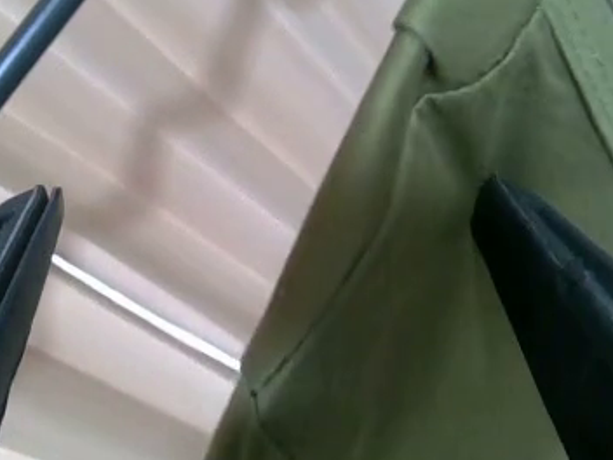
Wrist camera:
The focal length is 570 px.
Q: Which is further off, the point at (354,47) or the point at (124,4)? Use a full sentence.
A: Comparing the point at (354,47) with the point at (124,4), the object at greater depth is the point at (354,47).
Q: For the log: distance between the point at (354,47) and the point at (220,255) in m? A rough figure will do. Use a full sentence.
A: The actual distance between the point at (354,47) and the point at (220,255) is close to 0.31 m.
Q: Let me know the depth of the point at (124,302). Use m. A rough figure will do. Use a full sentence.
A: Along the camera's viewing axis, the point at (124,302) is 0.67 m out.
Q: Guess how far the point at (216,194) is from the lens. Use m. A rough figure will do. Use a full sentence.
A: The range from the camera to the point at (216,194) is 0.69 m.
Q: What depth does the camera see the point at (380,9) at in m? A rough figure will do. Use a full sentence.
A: From the lens, the point at (380,9) is about 0.74 m away.
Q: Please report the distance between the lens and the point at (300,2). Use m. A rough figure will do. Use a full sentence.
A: Relative to the camera, the point at (300,2) sits at a depth of 0.67 m.
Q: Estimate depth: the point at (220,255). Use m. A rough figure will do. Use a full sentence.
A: The point at (220,255) is at a depth of 0.71 m.
